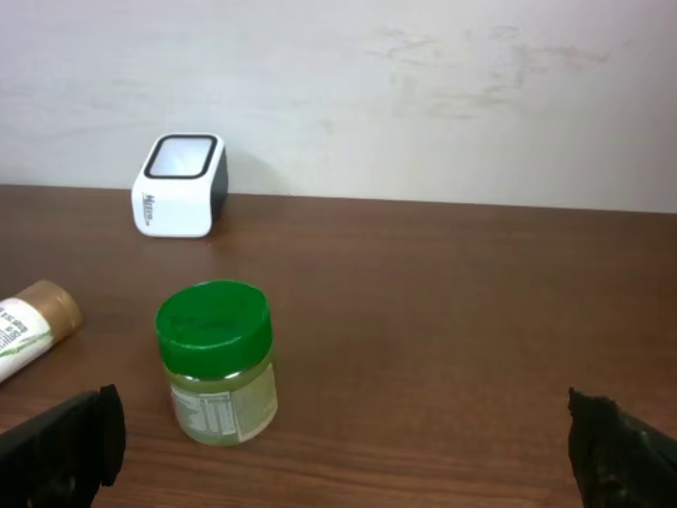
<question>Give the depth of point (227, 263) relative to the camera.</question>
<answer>About 48.3 centimetres.</answer>
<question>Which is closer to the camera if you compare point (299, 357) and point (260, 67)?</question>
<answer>Point (299, 357).</answer>
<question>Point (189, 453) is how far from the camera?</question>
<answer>About 28.1 centimetres.</answer>
